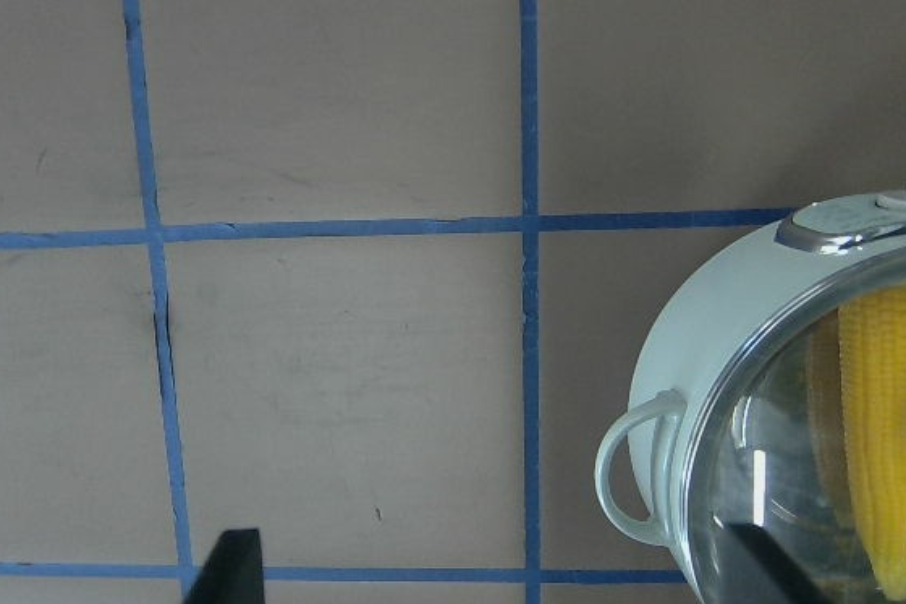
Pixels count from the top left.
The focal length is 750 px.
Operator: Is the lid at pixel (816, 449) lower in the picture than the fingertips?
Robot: No
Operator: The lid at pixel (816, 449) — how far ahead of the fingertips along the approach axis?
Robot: 269 mm
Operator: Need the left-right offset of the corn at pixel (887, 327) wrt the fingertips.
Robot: 216 mm to the right
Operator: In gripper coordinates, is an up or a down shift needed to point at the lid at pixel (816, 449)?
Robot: Down
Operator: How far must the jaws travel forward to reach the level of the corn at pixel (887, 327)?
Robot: 211 mm
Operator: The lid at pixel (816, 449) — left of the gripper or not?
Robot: No
